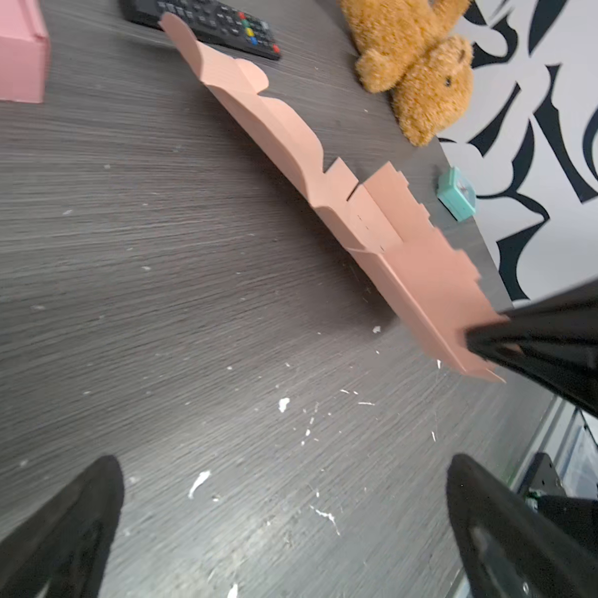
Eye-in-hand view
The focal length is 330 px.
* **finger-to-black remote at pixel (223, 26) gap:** 37.0 cm
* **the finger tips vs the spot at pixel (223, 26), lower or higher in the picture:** lower
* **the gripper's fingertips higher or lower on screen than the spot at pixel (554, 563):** higher
